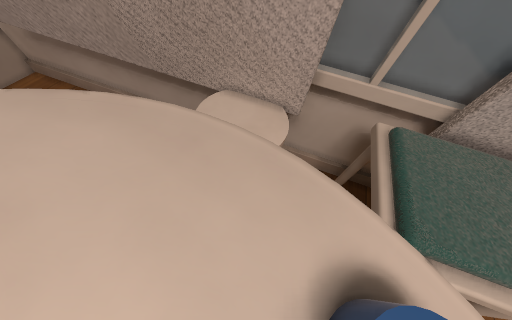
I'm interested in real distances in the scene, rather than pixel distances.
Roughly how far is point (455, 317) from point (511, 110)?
687mm

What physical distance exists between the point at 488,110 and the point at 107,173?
2.938 feet

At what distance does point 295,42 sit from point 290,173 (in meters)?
0.502

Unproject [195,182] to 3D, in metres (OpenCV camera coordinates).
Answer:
(-0.067, 0.025, 0.203)

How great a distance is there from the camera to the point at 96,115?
0.241 meters

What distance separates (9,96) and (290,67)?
0.622m

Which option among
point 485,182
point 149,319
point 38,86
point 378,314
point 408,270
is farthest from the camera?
point 38,86

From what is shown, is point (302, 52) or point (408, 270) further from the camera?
point (302, 52)

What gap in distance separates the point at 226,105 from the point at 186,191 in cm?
58.0

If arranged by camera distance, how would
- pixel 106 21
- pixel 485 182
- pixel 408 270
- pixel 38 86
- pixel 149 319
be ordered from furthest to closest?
pixel 38 86 > pixel 106 21 > pixel 485 182 > pixel 408 270 > pixel 149 319

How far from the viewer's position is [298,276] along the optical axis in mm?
163

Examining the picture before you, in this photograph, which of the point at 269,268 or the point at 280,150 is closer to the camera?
the point at 269,268

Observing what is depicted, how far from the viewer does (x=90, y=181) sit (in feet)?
0.631

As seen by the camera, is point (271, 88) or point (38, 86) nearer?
point (271, 88)

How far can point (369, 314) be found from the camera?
12.0cm

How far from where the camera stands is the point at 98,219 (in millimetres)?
173

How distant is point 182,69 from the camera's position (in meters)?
0.776

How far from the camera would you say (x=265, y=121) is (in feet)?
2.268

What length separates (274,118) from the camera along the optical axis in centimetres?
70.5

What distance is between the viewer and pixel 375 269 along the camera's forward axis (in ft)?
0.565

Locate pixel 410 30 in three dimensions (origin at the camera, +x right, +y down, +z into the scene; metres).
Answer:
(0.414, -0.347, 0.490)

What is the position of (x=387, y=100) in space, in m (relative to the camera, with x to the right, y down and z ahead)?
(0.463, -0.210, 0.645)

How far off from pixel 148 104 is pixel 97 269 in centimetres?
20.3
